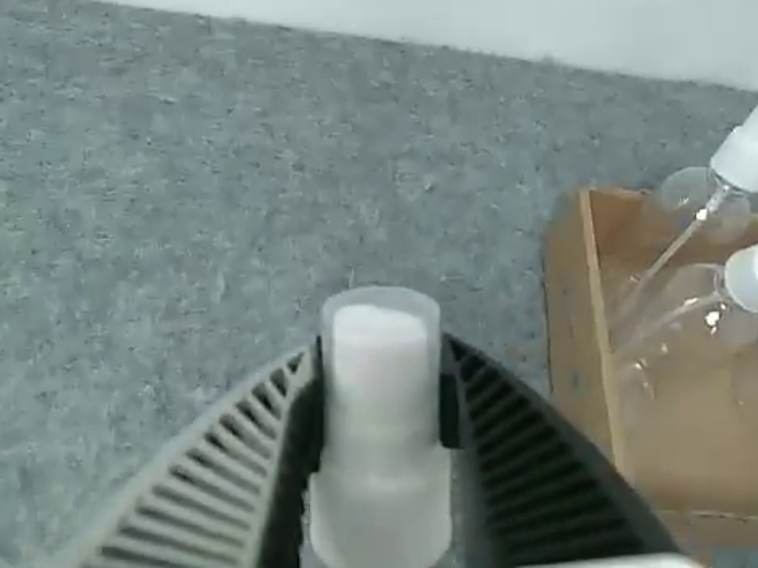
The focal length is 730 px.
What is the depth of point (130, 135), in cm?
40.0
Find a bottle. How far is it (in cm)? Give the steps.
Location: (703, 202)
Endpoints: (679, 170), (734, 236)
Apparent size = √((734 - 679)² + (236 - 170)²) = 86 px
Real size ≈ 4.2 cm
Depth = focal length × real size / apparent size = 730 × 4.2 / 86 = 35.7 cm
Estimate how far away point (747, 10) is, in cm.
52.5
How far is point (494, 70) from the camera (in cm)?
50.2
